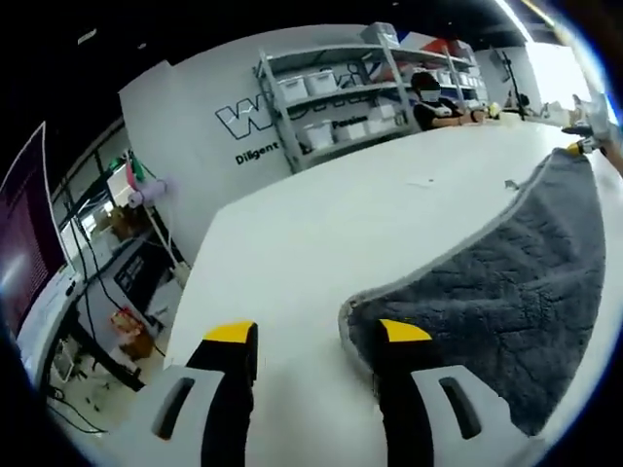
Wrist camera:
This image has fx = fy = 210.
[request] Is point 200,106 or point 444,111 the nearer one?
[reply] point 444,111
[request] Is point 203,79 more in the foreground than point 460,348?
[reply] no
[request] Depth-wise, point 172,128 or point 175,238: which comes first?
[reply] point 172,128
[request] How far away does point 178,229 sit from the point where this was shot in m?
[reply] approximately 2.09 metres
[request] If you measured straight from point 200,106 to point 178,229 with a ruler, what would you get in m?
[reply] approximately 1.49 metres
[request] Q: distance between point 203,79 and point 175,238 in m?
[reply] approximately 1.99 metres
